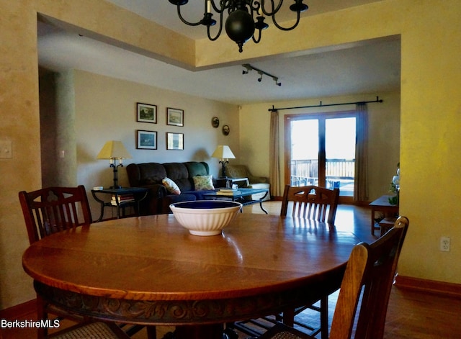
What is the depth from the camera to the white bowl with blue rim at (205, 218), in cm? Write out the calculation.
Edge pixels: (169, 206), (242, 206)
Real size across the view ≈ 30.2 cm
Size in the image = 242 − 169 = 73 px
Focal length ≈ 330 px
Depth = focal length × real size ÷ size in the image = 330 × 30.2 ÷ 73 = 136.5 cm
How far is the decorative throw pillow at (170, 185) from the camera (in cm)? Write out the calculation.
Edge pixels: (163, 178), (179, 194)
Real size across the view ≈ 38.4 cm
Size in the image = √((179 − 163)² + (194 − 178)²) = 23 px
Depth = focal length × real size ÷ size in the image = 330 × 38.4 ÷ 23 = 551.0 cm
